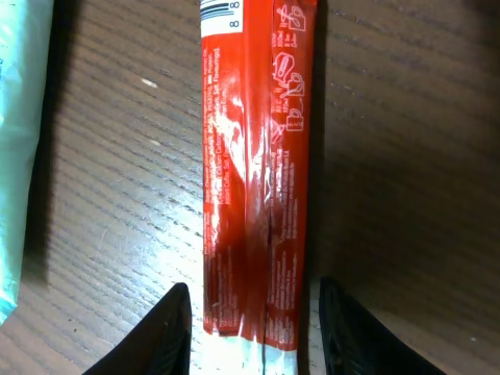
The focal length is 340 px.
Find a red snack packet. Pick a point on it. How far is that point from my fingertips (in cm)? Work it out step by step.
Where the fingertips would meet: at (246, 310), depth ≈ 9.5 cm
Red snack packet: at (257, 34), depth ≈ 7.8 cm
Ahead = object depth - fingertip depth = 7.8 - 9.5 = -1.7 cm
Right of the fingertips ≈ 0.3 cm
Down from the fingertips ≈ -7.0 cm
Distance = √(ahead² + right² + down²) = √((-1.7)² + 0.3² + (-7.0)²) = 7.2 cm
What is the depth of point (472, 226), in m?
0.088
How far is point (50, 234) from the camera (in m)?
0.119
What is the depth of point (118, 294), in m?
0.117
